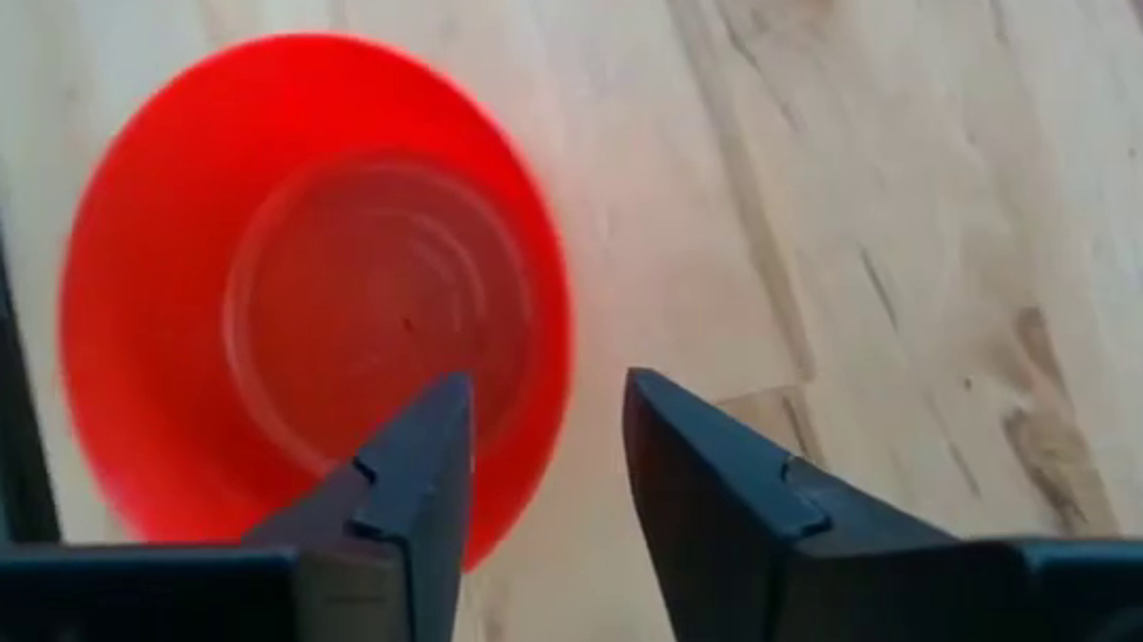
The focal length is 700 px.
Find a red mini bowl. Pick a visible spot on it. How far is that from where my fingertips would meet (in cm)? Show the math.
Where the fingertips would meet: at (558, 403), depth ≈ 10.9 cm
Red mini bowl: at (315, 265), depth ≈ 18.6 cm
Ahead = object depth - fingertip depth = 18.6 - 10.9 = 7.7 cm
Right of the fingertips ≈ -5.7 cm
Down from the fingertips ≈ -2.4 cm
Straight-line distance = sqrt(ahead^2 + right^2 + down^2) = sqrt(7.7^2 + (-5.7)^2 + (-2.4)^2) = 9.9 cm
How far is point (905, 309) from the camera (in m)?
0.14
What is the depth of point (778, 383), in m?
0.15
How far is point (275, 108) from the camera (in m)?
0.17
